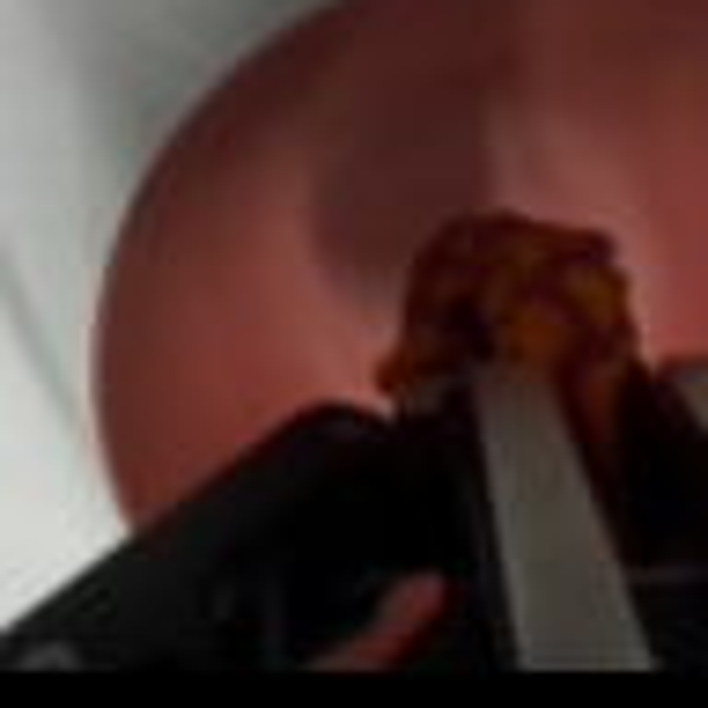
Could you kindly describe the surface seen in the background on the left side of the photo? It is a pale, whitish-grey surface with some soft shadows.
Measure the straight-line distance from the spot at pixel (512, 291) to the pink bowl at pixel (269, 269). 4.2 in
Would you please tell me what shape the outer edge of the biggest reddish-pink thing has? Its outer edge is rounded and curved.
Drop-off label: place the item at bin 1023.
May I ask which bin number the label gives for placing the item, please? Bin 1023
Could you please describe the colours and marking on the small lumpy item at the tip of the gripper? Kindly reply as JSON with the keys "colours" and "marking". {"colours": ["orange", "dark purplish red"], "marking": "patches"}
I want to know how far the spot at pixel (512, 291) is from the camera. 5.3 in
